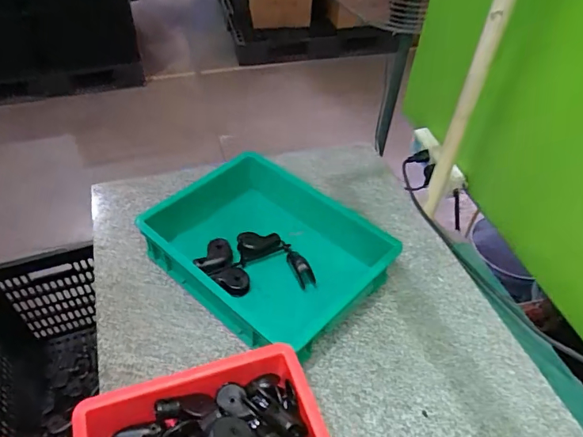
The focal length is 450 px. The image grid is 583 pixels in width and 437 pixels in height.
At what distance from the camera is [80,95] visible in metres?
2.544

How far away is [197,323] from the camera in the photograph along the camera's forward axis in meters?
0.661

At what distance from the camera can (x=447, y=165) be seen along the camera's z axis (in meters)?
0.774

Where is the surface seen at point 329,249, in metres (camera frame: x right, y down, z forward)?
(0.061, 0.053, 0.746)

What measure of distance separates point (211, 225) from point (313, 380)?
0.349 meters

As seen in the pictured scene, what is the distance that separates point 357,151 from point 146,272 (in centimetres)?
49.6

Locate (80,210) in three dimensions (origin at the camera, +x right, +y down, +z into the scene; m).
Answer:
(-0.984, -0.034, 2.042)

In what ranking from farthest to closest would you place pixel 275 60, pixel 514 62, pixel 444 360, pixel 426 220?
pixel 275 60 → pixel 426 220 → pixel 514 62 → pixel 444 360

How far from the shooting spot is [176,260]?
64.9cm

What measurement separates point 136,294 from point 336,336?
0.313m

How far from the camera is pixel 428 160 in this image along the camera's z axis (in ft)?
3.029

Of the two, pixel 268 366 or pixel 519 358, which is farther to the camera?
pixel 519 358

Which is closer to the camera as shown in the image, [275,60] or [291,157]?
[291,157]

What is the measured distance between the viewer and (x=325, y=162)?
925 millimetres

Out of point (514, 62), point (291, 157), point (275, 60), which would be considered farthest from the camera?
point (275, 60)

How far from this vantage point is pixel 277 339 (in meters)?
0.561

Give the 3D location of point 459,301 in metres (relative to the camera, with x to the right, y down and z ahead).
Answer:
(0.256, 0.128, 0.705)

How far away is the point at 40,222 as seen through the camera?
2064 millimetres

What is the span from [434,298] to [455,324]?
5.2 centimetres

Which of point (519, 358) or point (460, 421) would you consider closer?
point (460, 421)

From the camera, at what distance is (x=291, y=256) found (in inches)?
28.18

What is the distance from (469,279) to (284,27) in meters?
1.866

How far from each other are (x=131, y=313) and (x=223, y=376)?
209 millimetres
